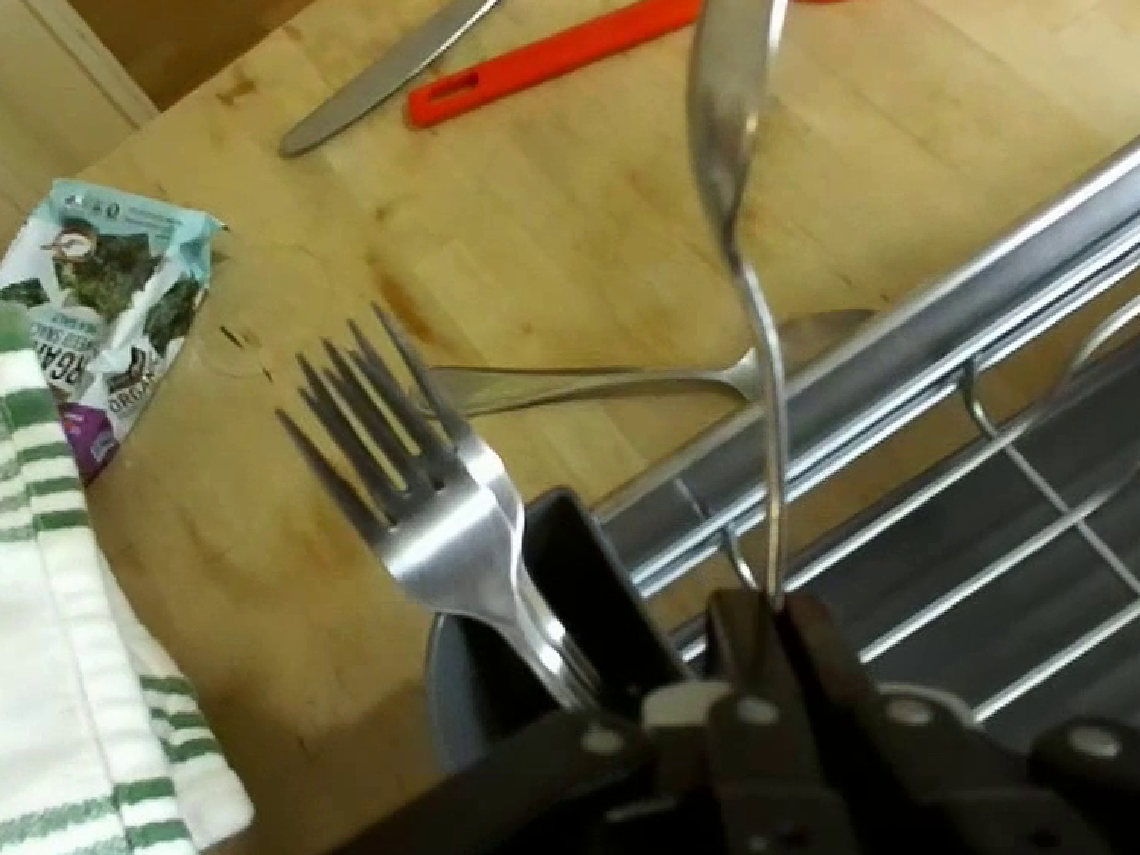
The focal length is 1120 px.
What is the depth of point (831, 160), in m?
0.446
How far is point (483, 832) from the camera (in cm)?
10.4
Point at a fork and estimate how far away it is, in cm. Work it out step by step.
Pixel: (439, 514)
Endpoints: (391, 574), (511, 482)
Size in the image = sqrt((511 - 391)^2 + (574 - 482)^2) = 151 px
Actual size: about 3.1 cm
Distance from the camera = focal length * actual size / size in the image = 1120 * 3.1 / 151 = 23.0 cm
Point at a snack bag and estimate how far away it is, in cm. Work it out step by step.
Pixel: (107, 263)
Endpoints: (3, 260), (171, 362)
Size in the image = sqrt((171 - 3)^2 + (362 - 260)^2) = 197 px
Actual size: about 8.6 cm
Distance from the camera = focal length * actual size / size in the image = 1120 * 8.6 / 197 = 48.9 cm
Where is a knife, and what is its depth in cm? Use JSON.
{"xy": [411, 54], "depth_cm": 52.5}
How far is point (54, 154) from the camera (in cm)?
177.5
